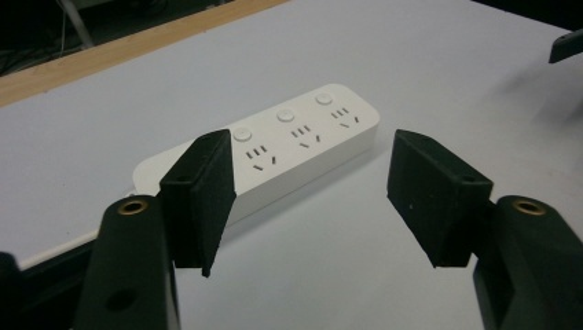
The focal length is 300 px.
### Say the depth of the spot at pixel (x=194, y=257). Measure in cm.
8.1cm

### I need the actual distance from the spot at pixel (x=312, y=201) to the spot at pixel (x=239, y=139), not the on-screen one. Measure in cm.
7.7cm

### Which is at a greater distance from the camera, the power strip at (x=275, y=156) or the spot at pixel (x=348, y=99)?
The spot at pixel (x=348, y=99)

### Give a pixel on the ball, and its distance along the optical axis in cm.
The camera can't see the ball from here.

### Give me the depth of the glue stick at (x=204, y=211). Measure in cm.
No glue stick in view, so I can't say.

